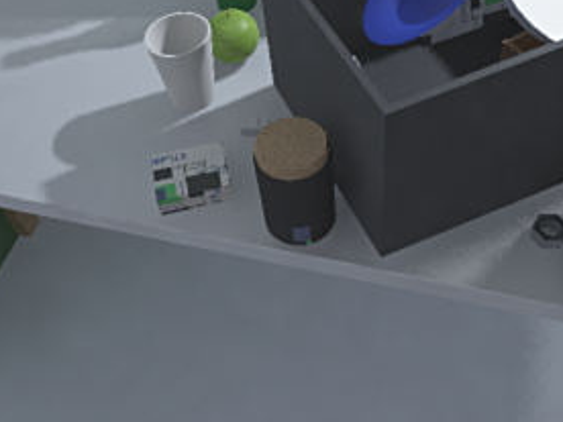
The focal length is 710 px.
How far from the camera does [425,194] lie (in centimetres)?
70.7

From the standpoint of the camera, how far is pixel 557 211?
30.75 inches

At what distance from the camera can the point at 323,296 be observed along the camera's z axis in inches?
68.54

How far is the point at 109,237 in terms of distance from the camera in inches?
74.92

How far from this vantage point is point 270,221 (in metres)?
0.76

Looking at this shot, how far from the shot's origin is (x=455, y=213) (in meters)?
0.76

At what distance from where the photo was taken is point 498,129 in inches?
26.46

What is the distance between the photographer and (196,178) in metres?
0.82

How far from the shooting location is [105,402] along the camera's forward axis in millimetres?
1630
